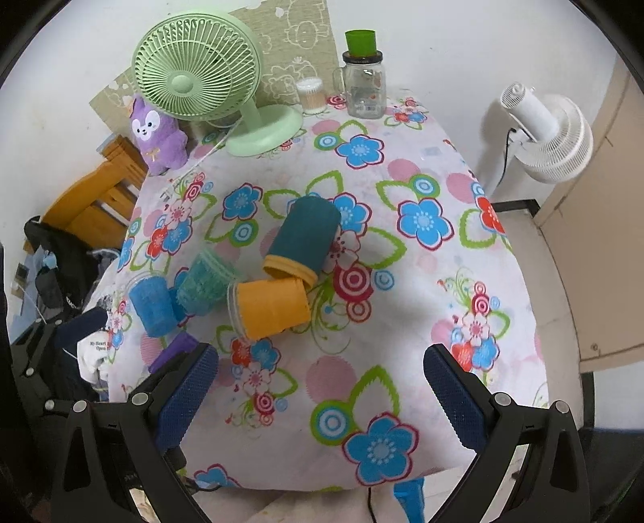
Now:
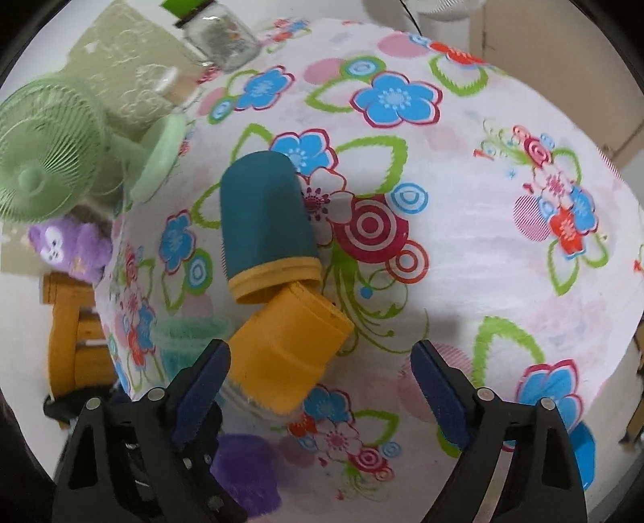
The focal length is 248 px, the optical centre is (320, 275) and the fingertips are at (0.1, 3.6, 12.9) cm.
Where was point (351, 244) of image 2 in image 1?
[338, 282]
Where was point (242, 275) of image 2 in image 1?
[278, 257]
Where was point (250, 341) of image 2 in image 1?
[260, 289]
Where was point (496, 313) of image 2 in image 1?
[385, 367]
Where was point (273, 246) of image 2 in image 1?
[301, 254]
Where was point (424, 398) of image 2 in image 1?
[318, 385]
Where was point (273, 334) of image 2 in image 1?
[274, 296]
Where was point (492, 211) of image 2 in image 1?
[422, 316]
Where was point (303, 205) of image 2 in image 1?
[329, 244]
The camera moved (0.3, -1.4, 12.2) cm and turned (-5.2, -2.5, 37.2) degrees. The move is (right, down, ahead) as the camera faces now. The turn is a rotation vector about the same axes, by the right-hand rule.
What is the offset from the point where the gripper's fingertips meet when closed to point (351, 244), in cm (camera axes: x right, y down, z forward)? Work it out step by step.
In image 1: (338, 282)
Lens distortion: small
Corrected for the turn = (338, 282) rotated by (5.2, 2.5, -37.2) degrees = (342, 245)
Disparity in x = 342 - 351 = -9 px, too small to triangulate
Depth by eye ~ 18.3 cm
Right of the camera = (x - centre x) * depth / focal length = (351 - 320) * 18.3 / 248 = 2.3 cm
Down from the camera = (y - centre y) * depth / focal length = (244 - 275) * 18.3 / 248 = -2.3 cm
From the fingertips = (right, down, depth) - fingertips = (2.3, -2.3, 18.3) - (0.1, 3.6, 12.9) = (2.2, -5.9, 5.4) cm
Between the fingers? no
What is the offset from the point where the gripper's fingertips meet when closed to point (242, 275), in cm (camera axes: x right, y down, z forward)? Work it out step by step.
In image 1: (278, 257)
Lens distortion: small
Corrected for the turn = (278, 257) rotated by (5.2, 2.5, -37.2) degrees = (279, 262)
Disparity in x = 279 - 242 = 37 px
Pixels from centre = 279 - 320 = -41 px
Depth = (focal length * move right - pixels from centre * move ahead) / disparity = (248 * 0.3 - (-41) * 12.2) / 37 = (74.4 - (-500.2)) / 37 = 574.6 / 37 = 15.5 cm
Right of the camera = (x - centre x) * depth / focal length = (242 - 320) * 15.5 / 248 = -4.9 cm
Down from the camera = (y - centre y) * depth / focal length = (275 - 275) * 15.5 / 248 = 0.0 cm
From the fingertips = (right, down, depth) - fingertips = (-4.9, 0.0, 15.5) - (0.1, 3.6, 12.9) = (-5.0, -3.6, 2.6) cm
Between the fingers? no
